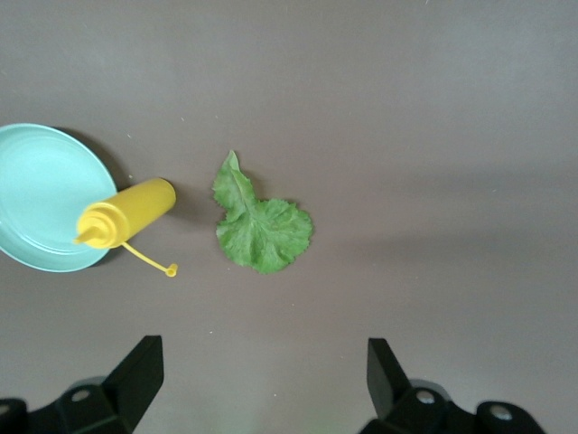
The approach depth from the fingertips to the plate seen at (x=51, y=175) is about 0.31 m.
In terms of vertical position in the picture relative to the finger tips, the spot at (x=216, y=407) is further down.
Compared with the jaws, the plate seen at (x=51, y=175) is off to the left.
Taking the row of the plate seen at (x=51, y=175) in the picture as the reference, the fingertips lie below it.
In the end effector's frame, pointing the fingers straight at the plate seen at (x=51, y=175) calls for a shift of 0.31 m left and 0.08 m up.
